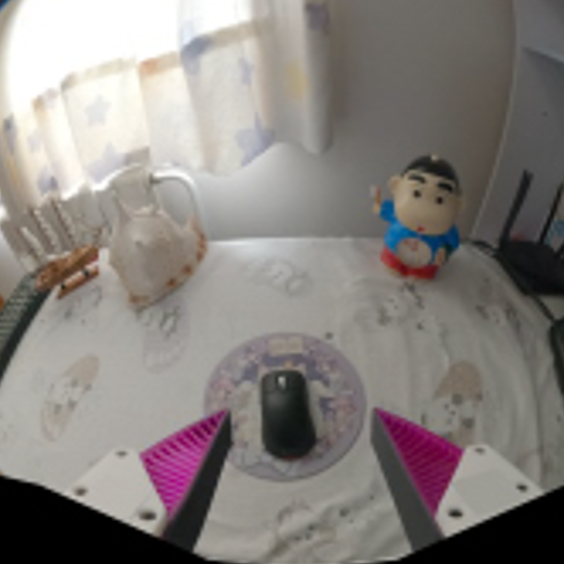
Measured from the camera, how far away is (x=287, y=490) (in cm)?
30.3

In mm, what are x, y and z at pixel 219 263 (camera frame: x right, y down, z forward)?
(-126, -39, 588)

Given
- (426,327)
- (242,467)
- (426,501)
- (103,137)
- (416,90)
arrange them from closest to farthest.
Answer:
1. (426,501)
2. (242,467)
3. (426,327)
4. (416,90)
5. (103,137)

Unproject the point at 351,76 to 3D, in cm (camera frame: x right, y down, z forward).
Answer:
(15.2, -48.9, 56.1)

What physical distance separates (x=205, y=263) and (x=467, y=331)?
1.684ft

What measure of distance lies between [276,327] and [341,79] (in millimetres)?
579

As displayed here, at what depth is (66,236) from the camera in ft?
1.612

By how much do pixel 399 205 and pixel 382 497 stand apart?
1.382 feet

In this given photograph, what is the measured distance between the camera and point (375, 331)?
0.455 meters

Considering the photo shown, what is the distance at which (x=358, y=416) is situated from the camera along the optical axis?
1.200 ft

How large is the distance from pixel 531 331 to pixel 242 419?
1.787 feet

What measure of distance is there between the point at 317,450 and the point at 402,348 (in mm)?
206

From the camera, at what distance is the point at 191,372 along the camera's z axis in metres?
0.428

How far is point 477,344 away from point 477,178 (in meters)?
0.530

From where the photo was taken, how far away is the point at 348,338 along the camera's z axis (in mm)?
452

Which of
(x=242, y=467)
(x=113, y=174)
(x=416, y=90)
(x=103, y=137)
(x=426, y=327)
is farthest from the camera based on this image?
(x=113, y=174)

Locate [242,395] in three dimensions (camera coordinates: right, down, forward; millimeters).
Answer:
(-57, 160, 398)

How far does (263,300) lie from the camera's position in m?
0.516

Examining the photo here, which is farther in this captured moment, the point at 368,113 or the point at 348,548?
the point at 368,113

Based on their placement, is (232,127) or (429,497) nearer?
(429,497)

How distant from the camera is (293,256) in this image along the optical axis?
1.923 feet

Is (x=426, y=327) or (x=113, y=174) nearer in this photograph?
(x=426, y=327)

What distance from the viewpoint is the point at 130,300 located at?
20.20 inches
